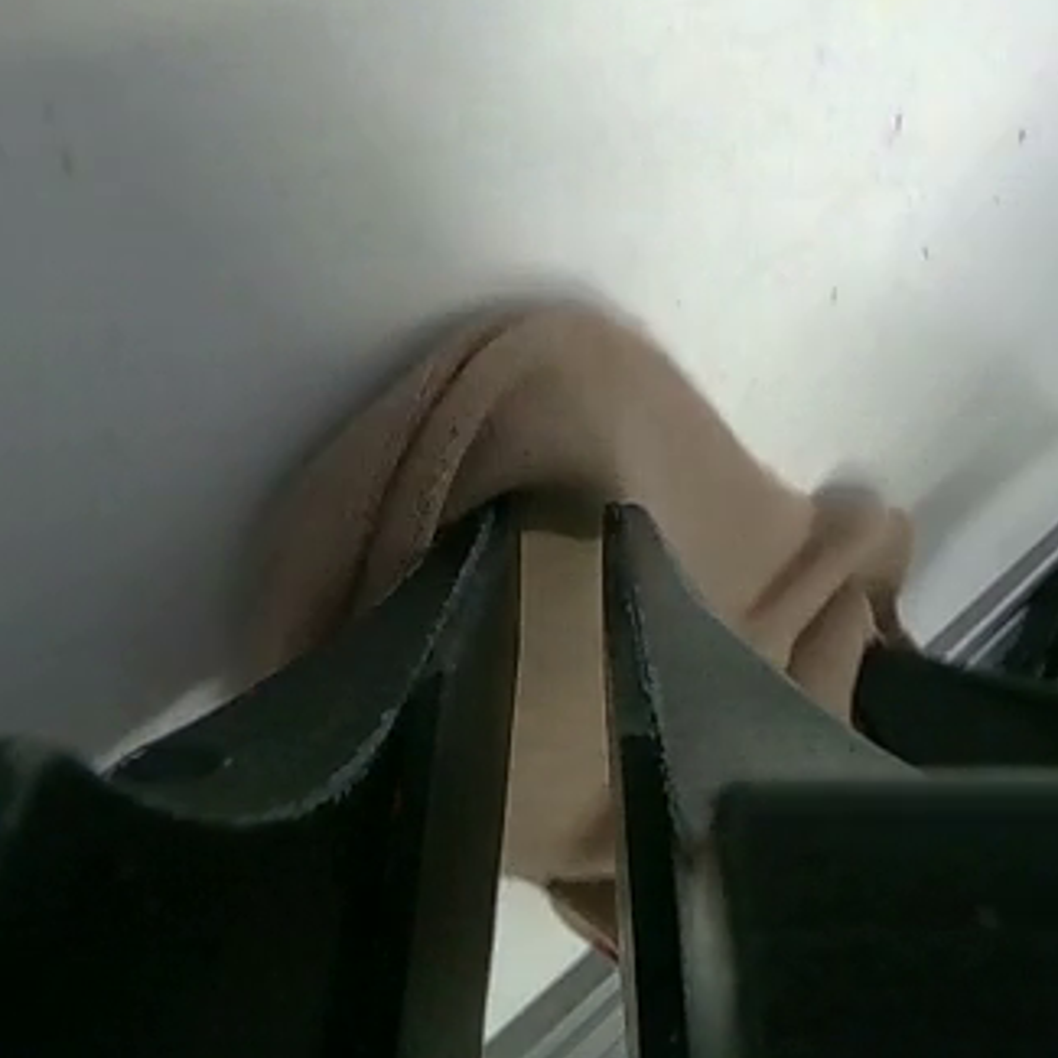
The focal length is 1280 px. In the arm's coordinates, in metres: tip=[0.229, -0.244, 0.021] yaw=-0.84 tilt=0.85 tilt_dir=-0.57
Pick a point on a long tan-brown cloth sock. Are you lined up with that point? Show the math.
Long tan-brown cloth sock: at (555, 405)
Going straight down, the gripper lands at: (473, 464)
Error right in the picture ~ 0.008 m
Error up in the picture ~ 0.009 m
Picture right, in the arm's axes = (cos(yaw), sin(yaw)) = (cos(-0.84), sin(-0.84)) = (0.667, -0.745)
Picture up, in the arm's axes = (-sin(yaw), cos(yaw)) = (0.745, 0.667)
Move = error right * picture right + error up * picture up = 0.008 * (0.667, -0.745) + 0.009 * (0.745, 0.667) = (0.012, 0.000) m
Target = tip + move = (0.229, -0.244) + (0.012, 0.000) = (0.241, -0.244) m
Length of the move = sqrt(0.012**2 + 0.000**2) = 0.012 m
Lined up (within 0.02 m)? 0.012 < 0.02, so yes
